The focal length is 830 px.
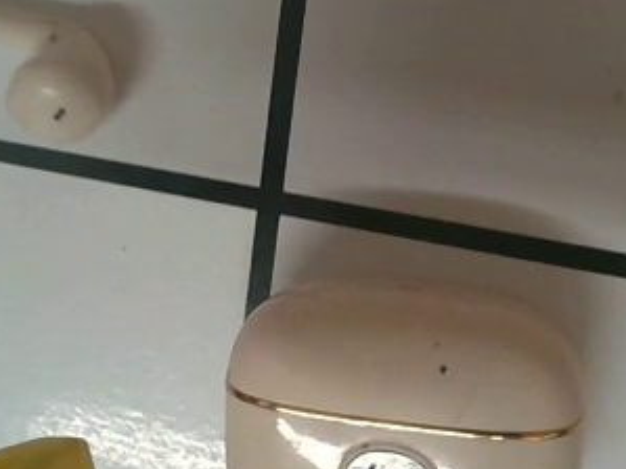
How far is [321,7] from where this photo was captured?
12.6 centimetres

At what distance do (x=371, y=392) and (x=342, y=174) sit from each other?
3.5 centimetres

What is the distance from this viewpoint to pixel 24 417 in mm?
158

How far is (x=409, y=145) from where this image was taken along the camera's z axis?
0.128m

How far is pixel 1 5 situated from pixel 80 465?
0.081 m

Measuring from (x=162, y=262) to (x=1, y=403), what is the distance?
0.043 m

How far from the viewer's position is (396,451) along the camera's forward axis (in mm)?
117

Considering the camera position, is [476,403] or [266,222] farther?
[266,222]

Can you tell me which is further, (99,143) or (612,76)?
(99,143)

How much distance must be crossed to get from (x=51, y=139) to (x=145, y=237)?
0.076 ft

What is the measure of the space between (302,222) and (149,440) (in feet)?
0.164

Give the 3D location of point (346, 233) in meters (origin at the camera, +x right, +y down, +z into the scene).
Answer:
(0.006, 0.000, 0.134)

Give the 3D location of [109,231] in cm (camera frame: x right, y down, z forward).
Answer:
(-3.4, -0.1, 14.4)

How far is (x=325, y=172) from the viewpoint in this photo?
133 millimetres

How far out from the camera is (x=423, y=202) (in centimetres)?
13.0

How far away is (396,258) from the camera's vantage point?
133mm

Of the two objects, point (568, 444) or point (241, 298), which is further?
point (241, 298)

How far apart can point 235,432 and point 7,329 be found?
0.170 ft

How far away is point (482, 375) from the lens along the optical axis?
116mm

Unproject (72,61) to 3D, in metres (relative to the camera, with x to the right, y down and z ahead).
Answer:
(-0.037, -0.027, 0.130)

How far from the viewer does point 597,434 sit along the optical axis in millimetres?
133
